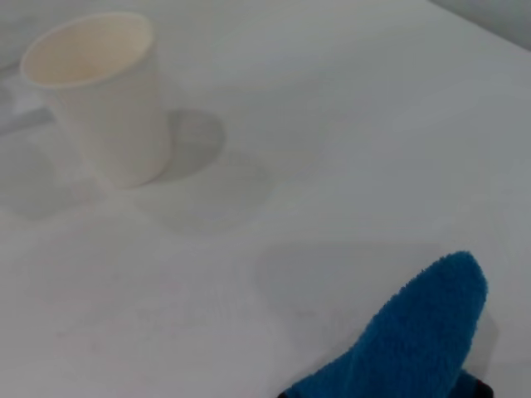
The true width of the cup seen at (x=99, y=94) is 6.0cm.
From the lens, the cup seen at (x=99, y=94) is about 26.1cm away.
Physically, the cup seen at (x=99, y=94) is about 9.3cm in length.
